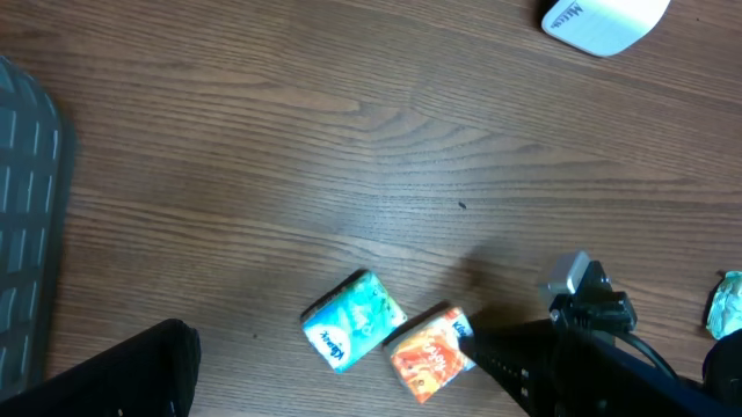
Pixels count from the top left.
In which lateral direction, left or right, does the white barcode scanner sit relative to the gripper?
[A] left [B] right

B

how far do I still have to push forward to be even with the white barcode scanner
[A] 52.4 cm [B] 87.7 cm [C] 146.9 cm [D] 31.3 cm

D

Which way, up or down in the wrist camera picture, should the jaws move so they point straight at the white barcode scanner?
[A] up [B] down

A

